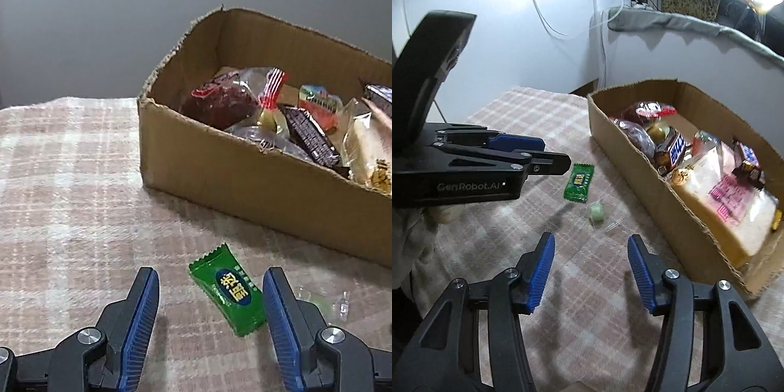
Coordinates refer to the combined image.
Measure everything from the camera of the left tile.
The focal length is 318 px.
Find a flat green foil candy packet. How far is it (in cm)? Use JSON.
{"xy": [229, 296], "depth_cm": 15.3}
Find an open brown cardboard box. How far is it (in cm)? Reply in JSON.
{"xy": [320, 212], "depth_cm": 15.8}
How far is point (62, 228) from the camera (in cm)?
16.5
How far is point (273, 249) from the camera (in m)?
0.181
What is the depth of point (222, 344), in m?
0.144
